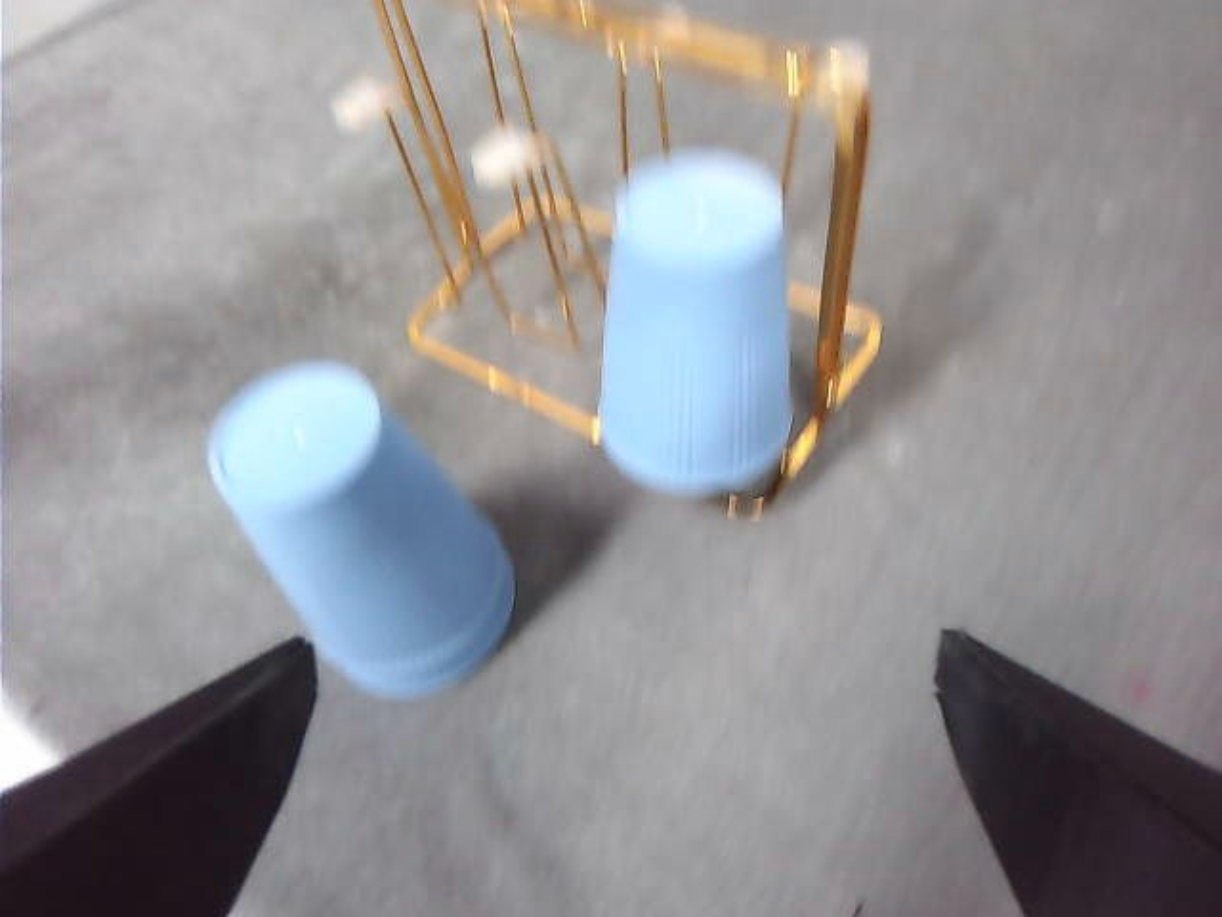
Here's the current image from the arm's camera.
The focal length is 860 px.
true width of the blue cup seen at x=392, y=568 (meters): 0.067
